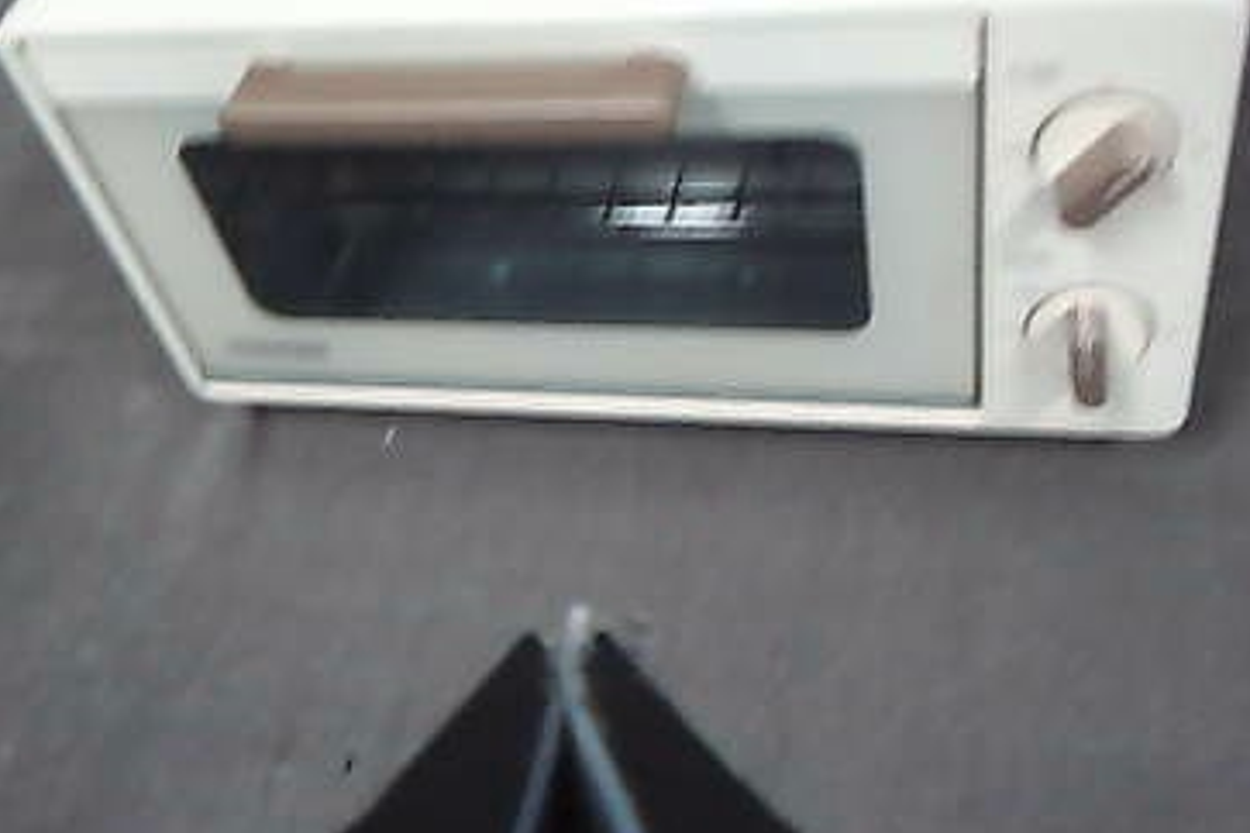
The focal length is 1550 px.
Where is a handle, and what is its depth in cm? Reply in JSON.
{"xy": [494, 101], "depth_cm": 42.5}
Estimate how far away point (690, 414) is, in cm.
54.6
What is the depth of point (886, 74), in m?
0.418
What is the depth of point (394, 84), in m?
0.438
